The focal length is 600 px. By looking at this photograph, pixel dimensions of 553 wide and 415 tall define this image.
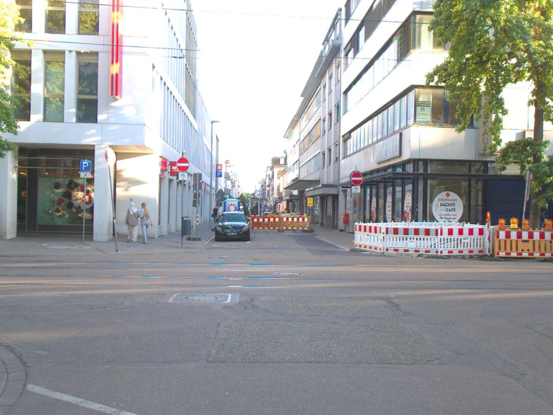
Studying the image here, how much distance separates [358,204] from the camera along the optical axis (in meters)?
39.9

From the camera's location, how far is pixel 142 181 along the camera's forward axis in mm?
28627

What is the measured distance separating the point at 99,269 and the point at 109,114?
11128 millimetres

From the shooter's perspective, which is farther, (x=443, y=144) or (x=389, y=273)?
(x=443, y=144)

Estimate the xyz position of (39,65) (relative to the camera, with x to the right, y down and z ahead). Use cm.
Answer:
(-973, -555, 2501)

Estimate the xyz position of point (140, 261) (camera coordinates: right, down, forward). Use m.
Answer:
(-4.19, 1.58, 18.77)

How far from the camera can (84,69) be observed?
1013 inches

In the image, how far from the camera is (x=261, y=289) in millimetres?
12391

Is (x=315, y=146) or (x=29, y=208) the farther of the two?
(x=315, y=146)

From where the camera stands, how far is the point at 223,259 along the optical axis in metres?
20.0

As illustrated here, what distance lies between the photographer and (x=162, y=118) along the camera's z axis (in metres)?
30.2

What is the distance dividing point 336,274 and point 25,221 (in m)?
18.9

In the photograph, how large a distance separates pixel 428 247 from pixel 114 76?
14.2m

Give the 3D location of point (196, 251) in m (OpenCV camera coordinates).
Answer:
(-3.16, 1.66, 24.04)

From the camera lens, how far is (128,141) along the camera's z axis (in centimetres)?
2518

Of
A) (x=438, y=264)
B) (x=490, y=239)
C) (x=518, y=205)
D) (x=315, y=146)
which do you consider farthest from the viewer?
(x=315, y=146)

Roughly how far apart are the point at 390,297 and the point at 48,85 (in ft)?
64.1

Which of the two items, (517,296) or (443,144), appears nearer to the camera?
(517,296)

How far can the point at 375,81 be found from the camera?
35.1 meters

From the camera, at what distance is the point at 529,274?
51.9ft

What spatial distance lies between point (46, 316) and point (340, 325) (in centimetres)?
430

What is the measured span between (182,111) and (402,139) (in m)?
16.7

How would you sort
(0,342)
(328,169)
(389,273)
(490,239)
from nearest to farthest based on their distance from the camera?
(0,342) → (389,273) → (490,239) → (328,169)
